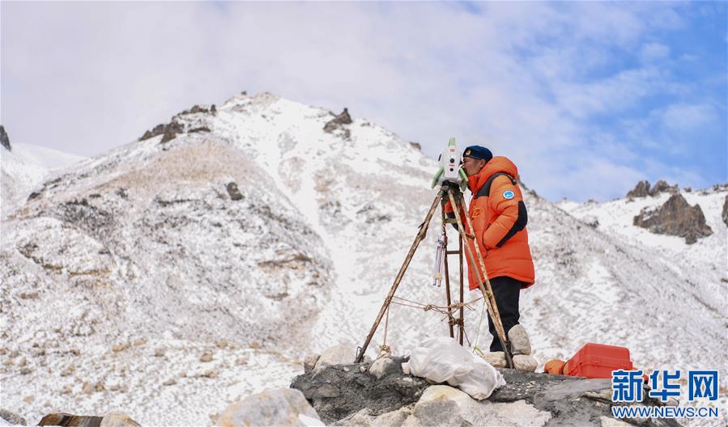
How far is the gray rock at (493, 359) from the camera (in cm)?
891.4
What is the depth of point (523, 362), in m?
8.562
